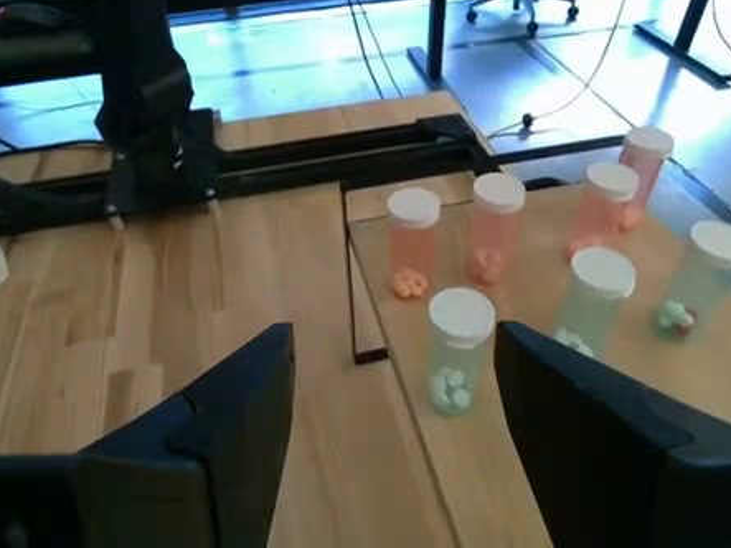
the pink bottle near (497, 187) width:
23 millimeters
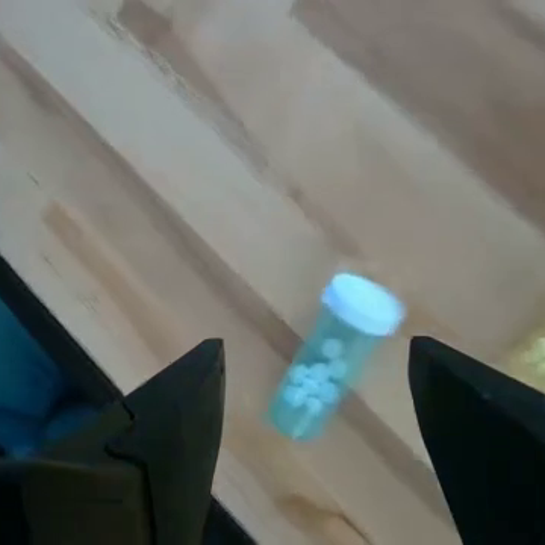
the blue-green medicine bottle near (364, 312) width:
25 millimeters
